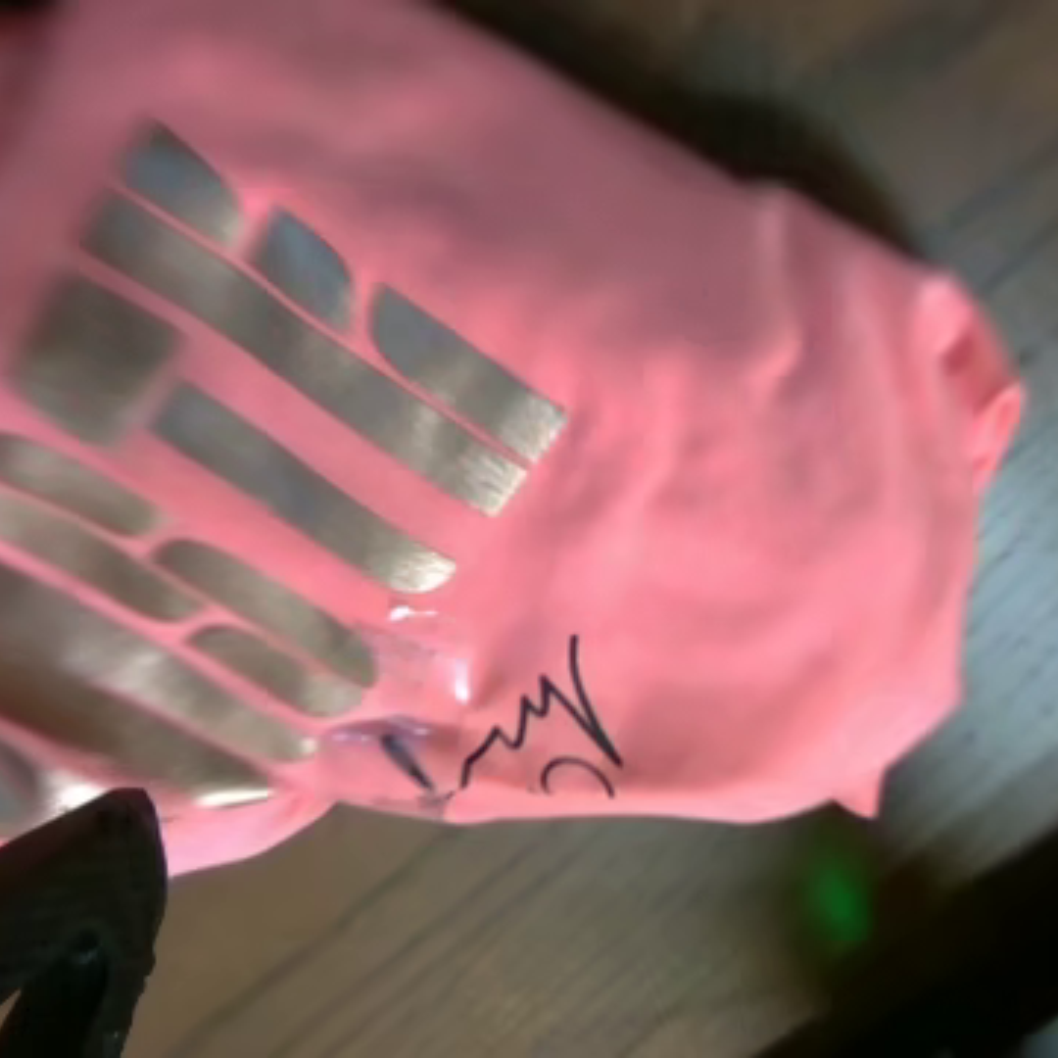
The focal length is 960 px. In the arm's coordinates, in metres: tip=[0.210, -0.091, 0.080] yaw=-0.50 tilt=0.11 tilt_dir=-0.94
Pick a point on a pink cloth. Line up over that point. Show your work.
Pink cloth: at (653, 459)
Going straight down, the gripper lands at: (602, 609)
Offset right in the picture: about 0.008 m
Offset up in the picture: about 0.021 m
Picture right, in the arm's axes = (cos(yaw), sin(yaw)) = (cos(-0.50), sin(-0.50)) = (0.878, -0.479)
Picture up, in the arm's axes = (-sin(yaw), cos(yaw)) = (0.479, 0.878)
Move = offset right * picture right + offset up * picture up = 0.008 * (0.878, -0.479) + 0.021 * (0.479, 0.878) = (0.017, 0.015) m
Target = tip + move = (0.210, -0.091) + (0.017, 0.015) = (0.227, -0.076) m
Length of the move = sqrt(0.017^2 + 0.015^2) = 0.023 m
Lined up already (within 0.02 m)? 0.023 >= 0.02, so no
